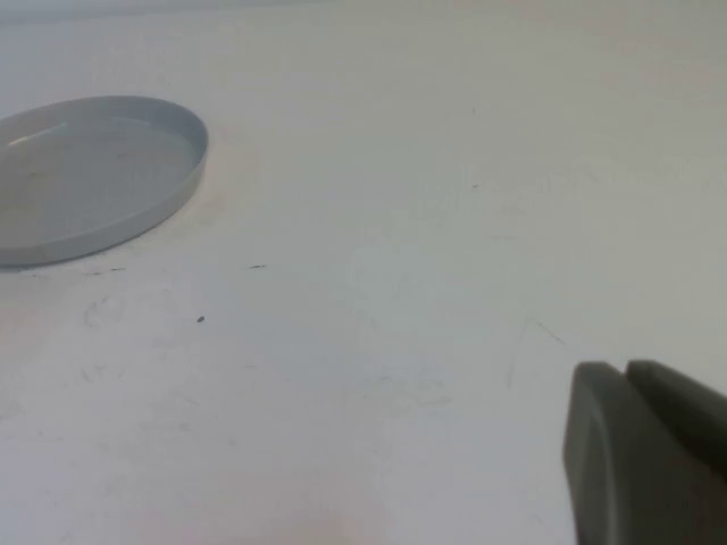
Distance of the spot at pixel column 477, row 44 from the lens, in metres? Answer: It's about 0.614 m away.
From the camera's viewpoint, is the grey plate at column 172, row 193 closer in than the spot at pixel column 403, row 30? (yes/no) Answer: Yes
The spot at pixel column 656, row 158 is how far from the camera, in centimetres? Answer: The camera is 44.9 cm from the spot at pixel column 656, row 158.
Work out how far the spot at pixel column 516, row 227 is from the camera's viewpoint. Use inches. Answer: Roughly 15.7 in.
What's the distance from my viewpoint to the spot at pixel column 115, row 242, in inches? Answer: I'd say 16.0 in.
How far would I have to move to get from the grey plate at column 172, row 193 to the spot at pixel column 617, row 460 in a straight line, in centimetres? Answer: About 37.3 cm, straight-line.
